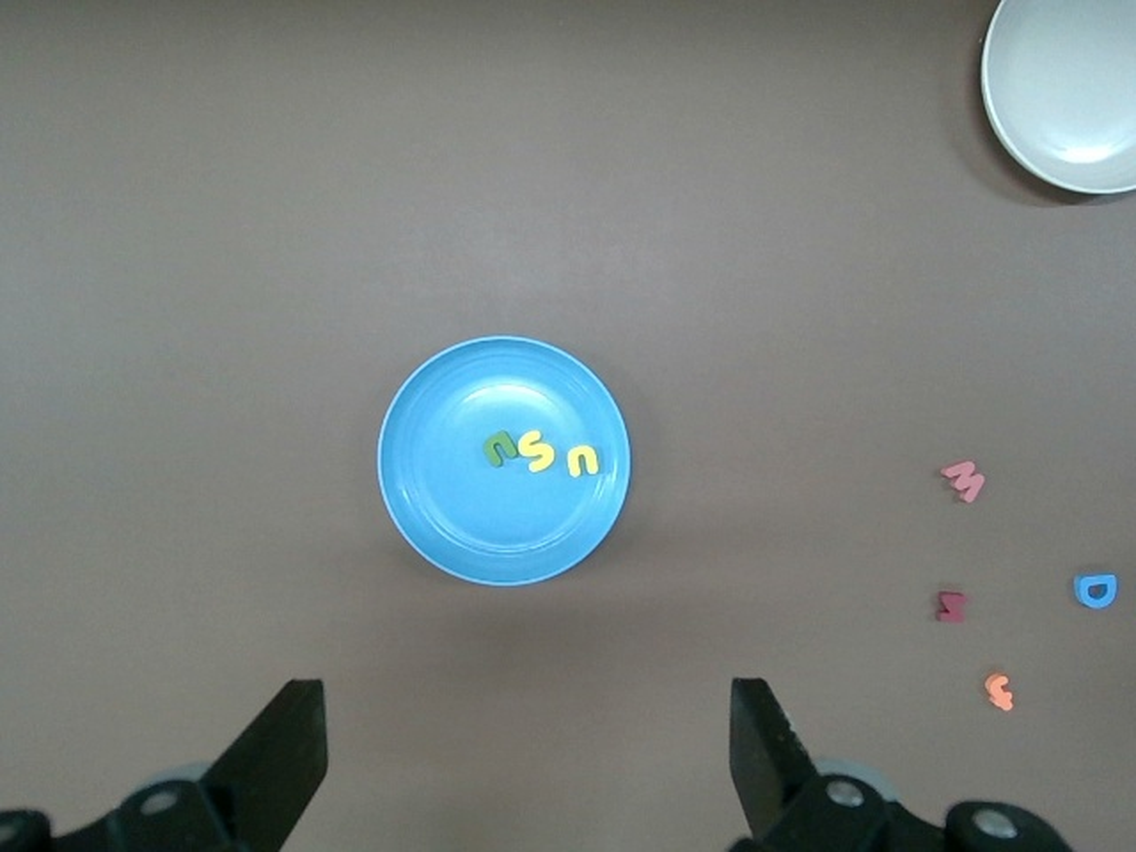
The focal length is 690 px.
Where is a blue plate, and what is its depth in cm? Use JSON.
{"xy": [444, 517], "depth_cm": 55.9}
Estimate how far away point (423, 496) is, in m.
0.56
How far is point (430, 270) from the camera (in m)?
0.55
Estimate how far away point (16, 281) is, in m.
0.54
